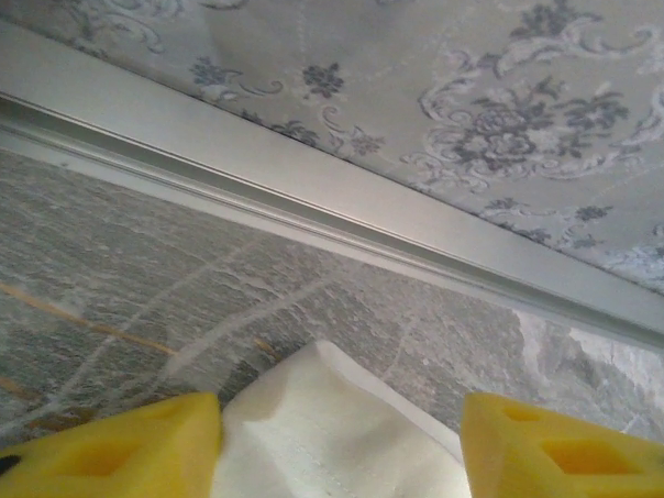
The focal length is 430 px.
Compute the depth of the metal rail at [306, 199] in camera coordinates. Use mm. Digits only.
144
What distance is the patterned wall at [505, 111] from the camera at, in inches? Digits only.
4.6
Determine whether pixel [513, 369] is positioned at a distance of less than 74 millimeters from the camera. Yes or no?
no
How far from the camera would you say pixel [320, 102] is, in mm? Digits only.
126
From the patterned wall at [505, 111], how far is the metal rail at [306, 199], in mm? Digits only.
66
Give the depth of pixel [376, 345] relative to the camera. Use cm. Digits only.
12.4
